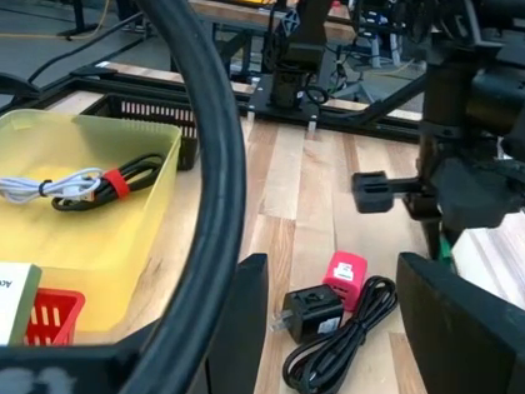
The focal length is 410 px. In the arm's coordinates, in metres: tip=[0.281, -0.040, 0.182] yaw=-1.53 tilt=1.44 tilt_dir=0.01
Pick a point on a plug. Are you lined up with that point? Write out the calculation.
Plug: pixel (313, 312)
Where the gripper would land if it went straight down: below the image
Gap right in the image ≈ 0.026 m
Gap up in the image ≈ 0.146 m
Image right, in the arm's axes = (cos(yaw), sin(yaw)) = (cos(-1.53), sin(-1.53)) = (0.041, -0.999)
Image up, in the arm's axes = (-sin(yaw), cos(yaw)) = (0.999, 0.041)
Move = gap right · image right + gap up · image up = 0.026 · (0.041, -0.999) + 0.146 · (0.999, 0.041) = (0.147, -0.020) m
Target = tip + move = (0.281, -0.040) + (0.147, -0.020) = (0.428, -0.060) m
Distance to move = √(0.147² + (-0.020)²) = 0.148 m
Lined up (within 0.02 m)? 0.148 ≥ 0.02, so no
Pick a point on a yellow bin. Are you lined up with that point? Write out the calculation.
Yellow bin: pixel (88, 247)
Where the gripper would land if it went straight down: below the image
Gap right in the image ≈ -0.178 m
Gap up in the image ≈ 0.223 m
Image right, in the arm's axes = (cos(yaw), sin(yaw)) = (cos(-1.53), sin(-1.53)) = (0.041, -0.999)
Image up, in the arm's axes = (-sin(yaw), cos(yaw)) = (0.999, 0.041)
Move = gap right · image right + gap up · image up = -0.178 · (0.041, -0.999) + 0.223 · (0.999, 0.041) = (0.215, 0.187) m
Target = tip + move = (0.281, -0.040) + (0.215, 0.187) = (0.496, 0.147) m
Distance to move = √(0.215² + 0.187²) = 0.285 m
Lined up (within 0.02 m)? 0.285 ≥ 0.02, so no
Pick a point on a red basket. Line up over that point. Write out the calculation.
Red basket: pixel (56, 303)
Where the gripper would land if it went straight down: below the image
Gap right in the image ≈ -0.141 m
Gap up in the image ≈ 0.104 m
Image right, in the arm's axes = (cos(yaw), sin(yaw)) = (cos(-1.53), sin(-1.53)) = (0.041, -0.999)
Image up, in the arm's axes = (-sin(yaw), cos(yaw)) = (0.999, 0.041)
Move = gap right · image right + gap up · image up = -0.141 · (0.041, -0.999) + 0.104 · (0.999, 0.041) = (0.098, 0.145) m
Target = tip + move = (0.281, -0.040) + (0.098, 0.145) = (0.379, 0.105) m
Distance to move = √(0.098² + 0.145²) = 0.175 m
Lined up already (within 0.02 m)? 0.175 ≥ 0.02, so no
